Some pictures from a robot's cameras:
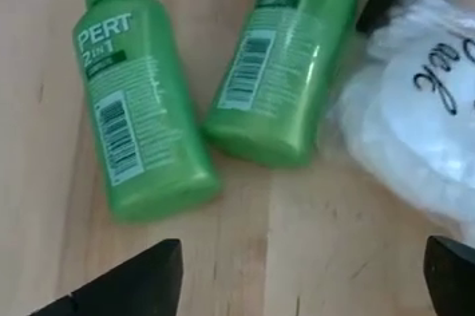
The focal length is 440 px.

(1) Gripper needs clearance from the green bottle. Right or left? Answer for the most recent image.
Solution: right
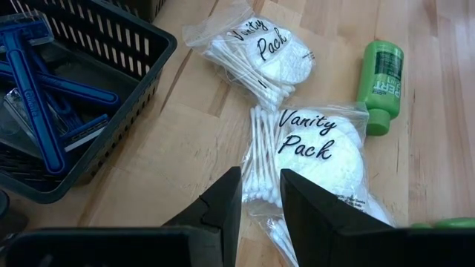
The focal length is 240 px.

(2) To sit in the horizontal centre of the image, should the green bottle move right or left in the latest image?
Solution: left
